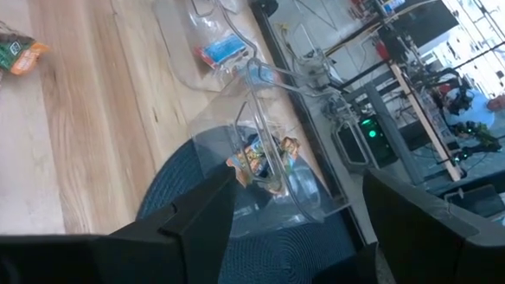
Q: For a straight-on approach to the bar wrapper seen at (20,50), what lateral and vertical repositioning does the gripper need first (mm)?
A: Left 204 mm / up 38 mm.
Q: how far ahead of the gripper tips is the bar wrapper seen at (20,50) along its axis
I need it in mm.
A: About 123 mm.
